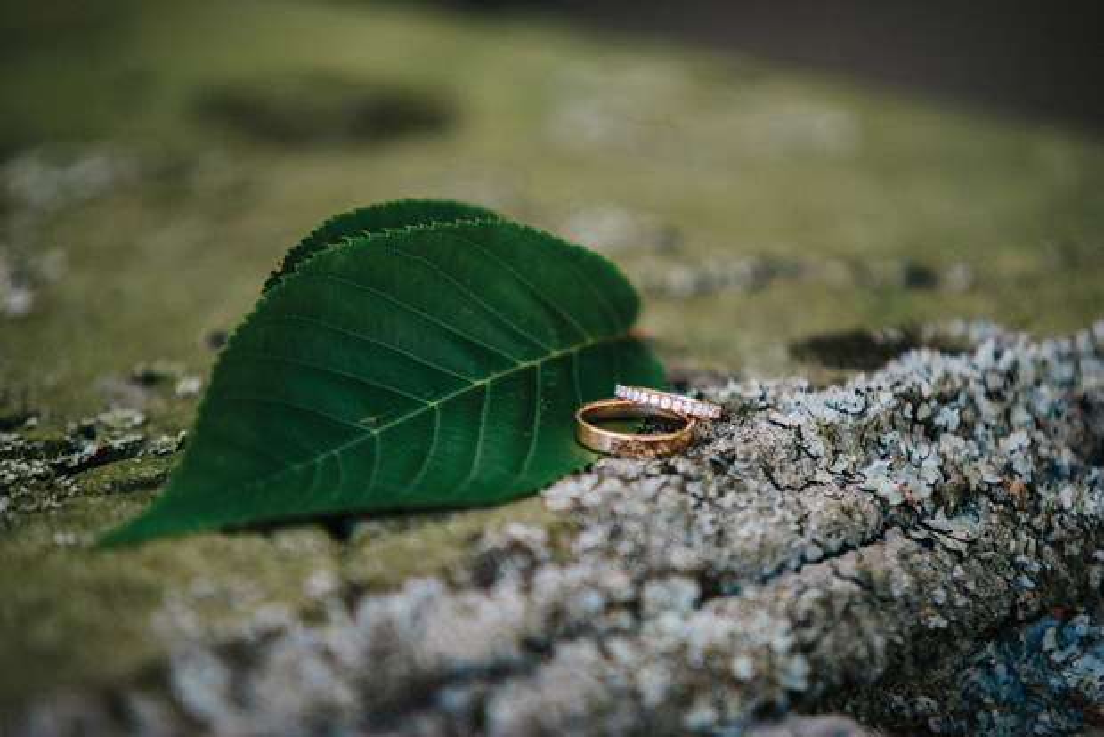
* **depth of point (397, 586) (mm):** 131
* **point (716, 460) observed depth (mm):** 157
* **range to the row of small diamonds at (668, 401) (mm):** 169
